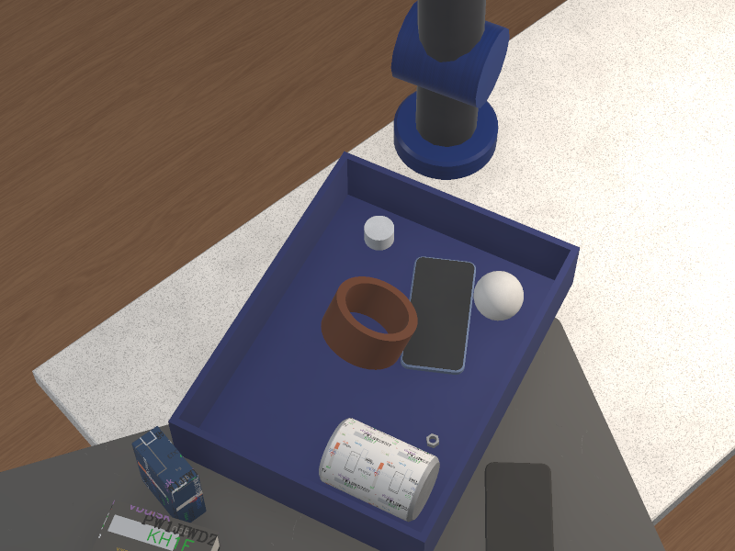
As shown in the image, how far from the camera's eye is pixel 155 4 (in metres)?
3.315

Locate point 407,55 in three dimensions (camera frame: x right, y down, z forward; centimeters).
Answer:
(4.5, -24.9, 175.1)

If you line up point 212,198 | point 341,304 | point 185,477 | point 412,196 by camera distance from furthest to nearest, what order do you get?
point 212,198
point 412,196
point 341,304
point 185,477

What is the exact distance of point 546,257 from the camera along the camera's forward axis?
1775mm

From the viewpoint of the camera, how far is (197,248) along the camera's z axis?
2974 mm

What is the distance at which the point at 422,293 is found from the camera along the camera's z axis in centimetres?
178.5

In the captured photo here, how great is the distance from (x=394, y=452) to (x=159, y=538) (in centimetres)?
25.9

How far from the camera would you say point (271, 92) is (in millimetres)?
3182

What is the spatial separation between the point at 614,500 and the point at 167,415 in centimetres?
49.7

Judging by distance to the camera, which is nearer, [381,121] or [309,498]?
[309,498]

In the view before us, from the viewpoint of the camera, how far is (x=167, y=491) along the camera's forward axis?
1.580 m

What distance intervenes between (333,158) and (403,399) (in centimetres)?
142.4

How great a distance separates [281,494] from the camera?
5.359 ft

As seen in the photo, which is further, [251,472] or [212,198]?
[212,198]

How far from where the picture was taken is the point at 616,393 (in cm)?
172.6

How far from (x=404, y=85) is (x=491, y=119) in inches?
51.80

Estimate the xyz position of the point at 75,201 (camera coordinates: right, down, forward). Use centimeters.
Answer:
(-57.3, -14.5, 303.4)
